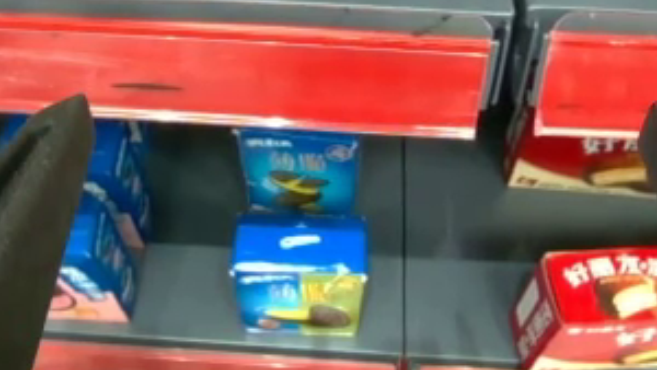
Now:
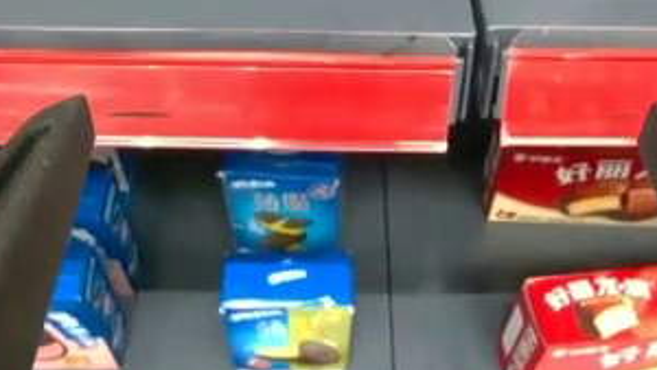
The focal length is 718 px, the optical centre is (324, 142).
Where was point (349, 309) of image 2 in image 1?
[361, 277]
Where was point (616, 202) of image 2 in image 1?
[642, 174]
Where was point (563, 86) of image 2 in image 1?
[608, 74]
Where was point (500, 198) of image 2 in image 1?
[522, 164]
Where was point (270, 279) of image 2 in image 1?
[283, 243]
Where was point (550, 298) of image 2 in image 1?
[569, 274]
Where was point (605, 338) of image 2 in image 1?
[623, 317]
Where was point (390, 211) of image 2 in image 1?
[409, 172]
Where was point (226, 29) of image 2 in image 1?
out of view
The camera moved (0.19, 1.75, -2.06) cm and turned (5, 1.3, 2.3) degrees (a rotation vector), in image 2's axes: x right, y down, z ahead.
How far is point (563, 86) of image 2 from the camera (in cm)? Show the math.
Same point in image 1: (608, 74)
Lens distortion: small
Without the rotation = (608, 74) rotated by (-5, -1.3, -2.3) degrees = (586, 126)
Shift in y = 126 − 86 = 40 px
Pixels from centre = 126 − 142 = -16 px
Depth = (focal length × move down − pixels from centre × move ahead) ÷ shift = (718 × 1.75 − (-16) × (-2.06)) ÷ 40 = (1256.5 − 32.96) ÷ 40 = 1223.54 ÷ 40 = 30.6 cm
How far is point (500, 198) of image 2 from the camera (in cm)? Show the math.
Same point in image 1: (522, 164)
Lens distortion: small
Without the rotation = (522, 164) rotated by (-5, -1.3, -2.3) degrees = (508, 219)
Shift in y = 219 − 198 = 21 px
Pixels from centre = 219 − 142 = 77 px
Depth = (focal length × move down − pixels from centre × move ahead) ÷ shift = (718 × 1.75 − 77 × (-2.06)) ÷ 21 = (1256.5 − (-158.62)) ÷ 21 = 1415.12 ÷ 21 = 67.4 cm
